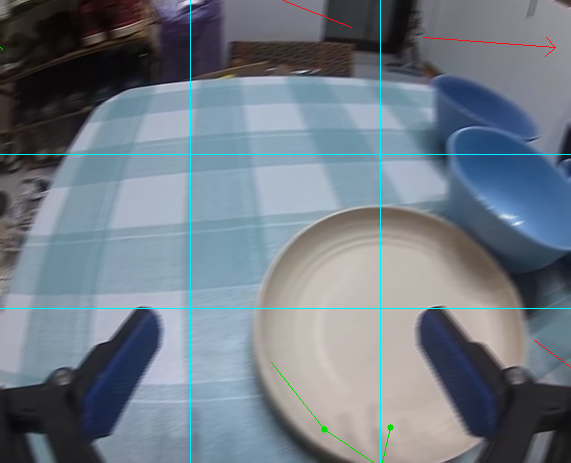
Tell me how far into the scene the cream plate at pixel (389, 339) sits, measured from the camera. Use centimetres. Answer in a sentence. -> That's 21.5 centimetres.
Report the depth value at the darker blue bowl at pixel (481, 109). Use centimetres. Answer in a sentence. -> It's 40.1 centimetres away.
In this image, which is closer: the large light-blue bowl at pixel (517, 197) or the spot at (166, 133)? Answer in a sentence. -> The large light-blue bowl at pixel (517, 197) is the nearer one.
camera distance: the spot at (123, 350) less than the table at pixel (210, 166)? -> yes
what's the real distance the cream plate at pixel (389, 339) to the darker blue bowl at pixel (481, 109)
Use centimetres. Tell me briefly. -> About 40.5 centimetres apart.
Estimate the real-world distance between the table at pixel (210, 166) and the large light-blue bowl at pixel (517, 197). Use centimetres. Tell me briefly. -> Straight line: 35.7 centimetres.
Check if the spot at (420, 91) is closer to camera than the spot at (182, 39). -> yes
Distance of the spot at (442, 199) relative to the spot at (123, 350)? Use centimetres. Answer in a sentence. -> My estimate is 34.3 centimetres.
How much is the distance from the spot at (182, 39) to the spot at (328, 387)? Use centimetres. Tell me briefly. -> Just about 89.6 centimetres.
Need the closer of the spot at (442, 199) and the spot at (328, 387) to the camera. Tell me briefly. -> The spot at (328, 387), by the look of it.
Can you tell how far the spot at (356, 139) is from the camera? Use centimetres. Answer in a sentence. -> The depth is 39.2 centimetres.
